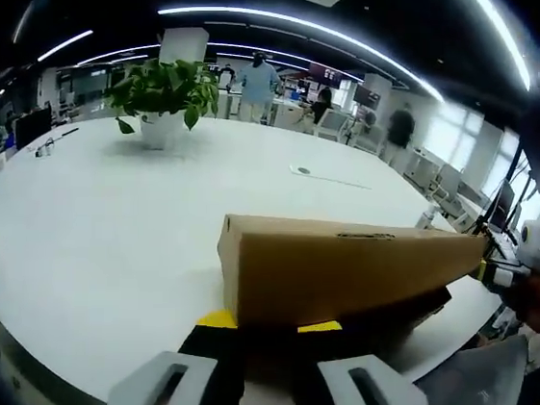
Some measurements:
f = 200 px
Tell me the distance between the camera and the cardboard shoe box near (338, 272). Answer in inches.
3 inches
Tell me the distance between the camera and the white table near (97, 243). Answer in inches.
9 inches
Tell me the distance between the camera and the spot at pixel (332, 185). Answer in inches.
23 inches
